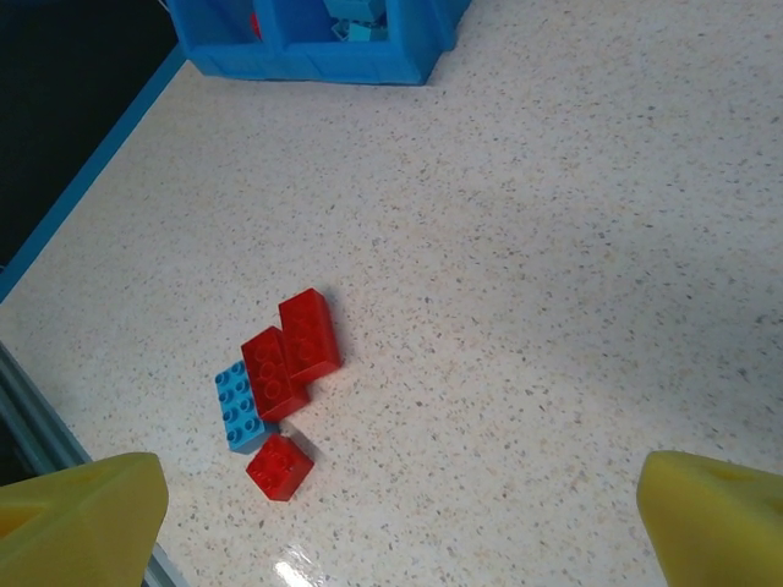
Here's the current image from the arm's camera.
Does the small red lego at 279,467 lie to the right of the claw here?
nope
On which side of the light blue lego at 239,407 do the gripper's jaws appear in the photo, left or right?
right
